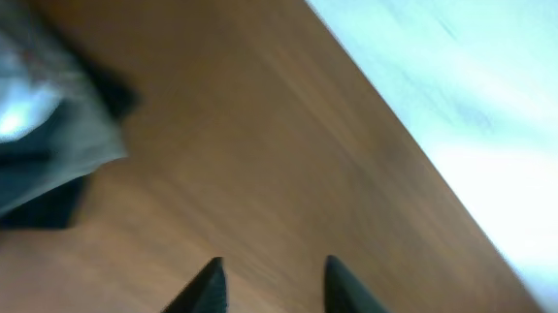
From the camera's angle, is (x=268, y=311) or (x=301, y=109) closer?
(x=268, y=311)

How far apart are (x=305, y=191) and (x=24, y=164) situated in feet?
1.164

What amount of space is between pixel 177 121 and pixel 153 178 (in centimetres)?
8.1

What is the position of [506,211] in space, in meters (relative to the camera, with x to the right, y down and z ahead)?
(0.496, 0.121, 0.682)

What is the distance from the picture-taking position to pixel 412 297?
595 mm

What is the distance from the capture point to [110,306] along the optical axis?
349 mm

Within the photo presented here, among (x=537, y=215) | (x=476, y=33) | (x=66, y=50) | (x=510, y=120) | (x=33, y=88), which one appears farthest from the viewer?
(x=537, y=215)

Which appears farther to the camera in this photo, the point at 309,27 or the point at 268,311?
the point at 309,27

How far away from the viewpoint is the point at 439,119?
1.936 ft

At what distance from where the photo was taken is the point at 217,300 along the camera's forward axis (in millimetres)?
81

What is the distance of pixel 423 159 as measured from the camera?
665 millimetres

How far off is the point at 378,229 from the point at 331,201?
121mm

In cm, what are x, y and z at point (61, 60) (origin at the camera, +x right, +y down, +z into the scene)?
(-24.3, -10.7, 34.9)

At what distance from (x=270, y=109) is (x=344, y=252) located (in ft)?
0.881

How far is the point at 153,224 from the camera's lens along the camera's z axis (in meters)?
0.384

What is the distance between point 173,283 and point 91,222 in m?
0.121

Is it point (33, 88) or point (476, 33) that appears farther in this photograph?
point (476, 33)

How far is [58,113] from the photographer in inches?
11.92

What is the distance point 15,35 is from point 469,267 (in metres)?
0.873

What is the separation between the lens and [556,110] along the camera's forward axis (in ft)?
1.513

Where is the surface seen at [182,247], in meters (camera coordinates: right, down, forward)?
(-0.122, 0.116, 0.397)

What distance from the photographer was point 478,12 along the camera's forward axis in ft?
1.371

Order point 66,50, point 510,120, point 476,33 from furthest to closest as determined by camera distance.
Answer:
1. point 510,120
2. point 476,33
3. point 66,50
